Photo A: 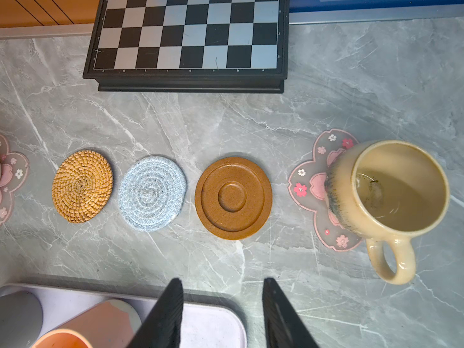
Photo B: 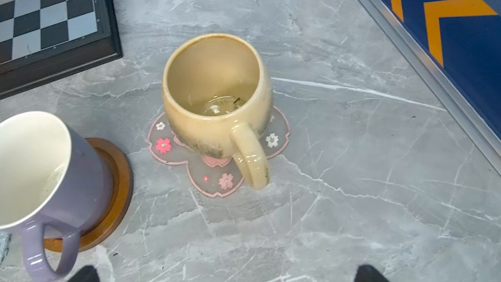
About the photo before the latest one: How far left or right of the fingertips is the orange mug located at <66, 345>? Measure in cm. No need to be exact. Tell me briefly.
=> Just about 18 cm left.
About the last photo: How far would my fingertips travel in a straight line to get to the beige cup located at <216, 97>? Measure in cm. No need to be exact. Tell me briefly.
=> 24 cm from the fingertips.
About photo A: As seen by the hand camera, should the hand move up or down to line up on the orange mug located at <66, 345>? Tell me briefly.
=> Needs to go down.
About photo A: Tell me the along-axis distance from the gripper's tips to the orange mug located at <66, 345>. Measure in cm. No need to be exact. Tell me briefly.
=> 8 cm ahead.
